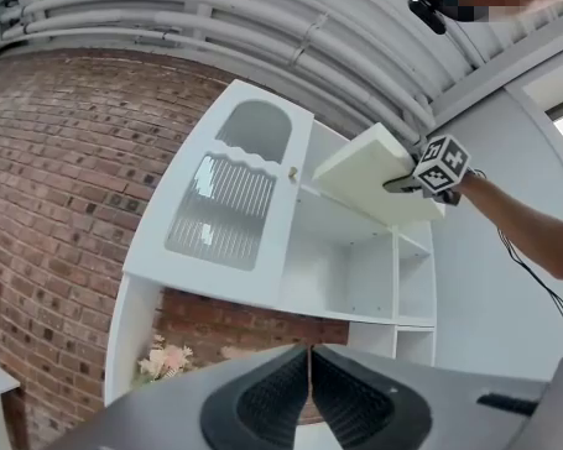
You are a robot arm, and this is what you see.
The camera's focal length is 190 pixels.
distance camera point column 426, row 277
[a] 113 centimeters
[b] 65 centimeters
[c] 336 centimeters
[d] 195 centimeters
[b] 65 centimeters
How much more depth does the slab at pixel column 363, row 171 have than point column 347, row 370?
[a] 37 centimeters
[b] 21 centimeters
[a] 37 centimeters
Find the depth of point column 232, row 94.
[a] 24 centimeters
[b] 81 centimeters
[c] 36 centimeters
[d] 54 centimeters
[d] 54 centimeters
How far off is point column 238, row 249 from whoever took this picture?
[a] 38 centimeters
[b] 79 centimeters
[a] 38 centimeters
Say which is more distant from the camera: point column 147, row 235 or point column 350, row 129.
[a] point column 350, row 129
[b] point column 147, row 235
[a] point column 350, row 129
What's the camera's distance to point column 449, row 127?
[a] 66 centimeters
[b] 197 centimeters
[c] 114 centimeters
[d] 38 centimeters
[c] 114 centimeters
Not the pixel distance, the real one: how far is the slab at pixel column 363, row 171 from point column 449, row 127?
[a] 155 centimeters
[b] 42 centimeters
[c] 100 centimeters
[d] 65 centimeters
[a] 155 centimeters
